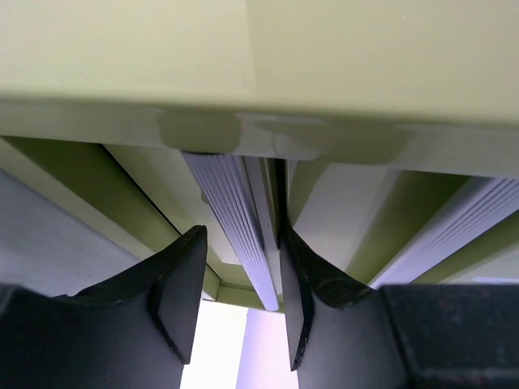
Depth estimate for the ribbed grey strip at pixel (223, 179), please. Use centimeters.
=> 8.0cm.
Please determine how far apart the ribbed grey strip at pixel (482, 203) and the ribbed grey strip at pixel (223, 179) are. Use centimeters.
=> 5.9cm.
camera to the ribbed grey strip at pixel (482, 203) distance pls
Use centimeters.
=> 6.9cm.
